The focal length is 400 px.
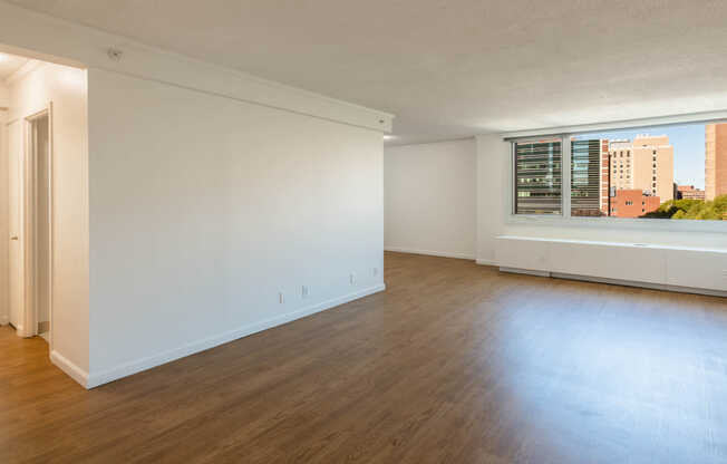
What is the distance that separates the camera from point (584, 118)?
6.44 m

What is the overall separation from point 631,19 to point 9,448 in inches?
185

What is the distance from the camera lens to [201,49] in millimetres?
3291

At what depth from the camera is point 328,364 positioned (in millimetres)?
3461

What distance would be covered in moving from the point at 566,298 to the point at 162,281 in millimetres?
5134

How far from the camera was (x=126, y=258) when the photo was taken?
3.20 m

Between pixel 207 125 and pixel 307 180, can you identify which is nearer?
pixel 207 125

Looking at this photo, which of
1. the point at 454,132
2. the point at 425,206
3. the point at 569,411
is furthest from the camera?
the point at 425,206

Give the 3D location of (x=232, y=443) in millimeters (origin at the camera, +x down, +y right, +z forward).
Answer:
(1231, -764, 2330)

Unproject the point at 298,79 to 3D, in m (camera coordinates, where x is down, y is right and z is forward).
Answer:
(-1.58, -0.68, 4.15)

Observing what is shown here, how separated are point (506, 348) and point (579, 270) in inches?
147

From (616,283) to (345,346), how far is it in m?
5.03

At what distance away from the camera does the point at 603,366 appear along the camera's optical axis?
3.38m

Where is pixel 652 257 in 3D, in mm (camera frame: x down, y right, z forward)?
(381, 4399, 6078)

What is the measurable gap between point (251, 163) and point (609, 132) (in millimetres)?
6250

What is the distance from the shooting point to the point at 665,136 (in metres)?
6.54

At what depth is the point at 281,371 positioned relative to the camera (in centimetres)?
330

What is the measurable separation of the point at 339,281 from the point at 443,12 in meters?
3.57

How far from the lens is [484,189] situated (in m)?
8.33

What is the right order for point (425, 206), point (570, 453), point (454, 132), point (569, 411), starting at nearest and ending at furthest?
point (570, 453) < point (569, 411) < point (454, 132) < point (425, 206)

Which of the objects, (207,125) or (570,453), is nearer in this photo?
(570,453)

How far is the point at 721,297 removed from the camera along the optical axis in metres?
5.66

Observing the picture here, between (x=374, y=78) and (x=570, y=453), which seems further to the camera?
(x=374, y=78)
